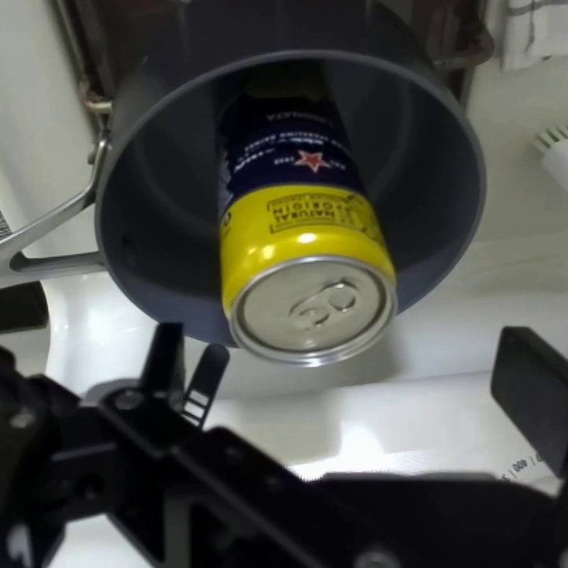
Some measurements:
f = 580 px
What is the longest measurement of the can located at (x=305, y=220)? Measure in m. 0.101 m.
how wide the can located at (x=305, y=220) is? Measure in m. 0.052 m.
